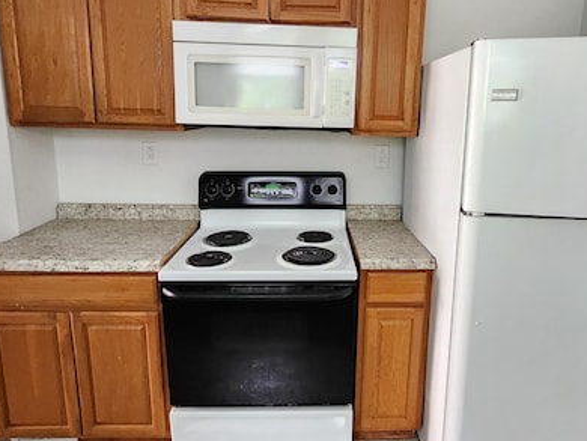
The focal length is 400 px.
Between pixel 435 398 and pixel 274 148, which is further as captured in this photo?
pixel 274 148

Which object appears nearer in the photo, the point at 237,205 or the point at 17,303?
the point at 17,303

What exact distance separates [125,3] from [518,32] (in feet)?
6.37

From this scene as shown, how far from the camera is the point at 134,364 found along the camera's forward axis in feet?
5.84

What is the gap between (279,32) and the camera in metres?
1.69

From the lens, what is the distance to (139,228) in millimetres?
2132

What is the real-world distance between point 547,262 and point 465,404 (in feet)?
1.95

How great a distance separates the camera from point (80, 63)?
179 centimetres

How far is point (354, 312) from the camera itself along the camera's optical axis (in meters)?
1.68

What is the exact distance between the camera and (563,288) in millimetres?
1311

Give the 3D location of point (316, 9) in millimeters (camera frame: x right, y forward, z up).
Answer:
(109, 1679, 937)

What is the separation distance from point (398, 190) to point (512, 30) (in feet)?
3.40

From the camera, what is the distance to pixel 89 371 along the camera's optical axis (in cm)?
180

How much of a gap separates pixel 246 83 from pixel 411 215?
1048 millimetres

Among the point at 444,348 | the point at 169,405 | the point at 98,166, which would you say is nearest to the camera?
the point at 444,348

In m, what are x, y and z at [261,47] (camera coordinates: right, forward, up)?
(-0.14, 1.70, 0.77)

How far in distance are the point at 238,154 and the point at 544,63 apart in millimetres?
1504

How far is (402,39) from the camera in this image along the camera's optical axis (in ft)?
5.54

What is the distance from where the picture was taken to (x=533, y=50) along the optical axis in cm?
112

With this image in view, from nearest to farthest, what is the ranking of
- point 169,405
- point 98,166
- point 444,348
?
point 444,348
point 169,405
point 98,166

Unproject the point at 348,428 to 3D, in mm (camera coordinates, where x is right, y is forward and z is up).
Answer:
(246, 1772, -880)

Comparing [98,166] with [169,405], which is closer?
[169,405]

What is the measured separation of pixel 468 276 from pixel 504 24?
1452 millimetres
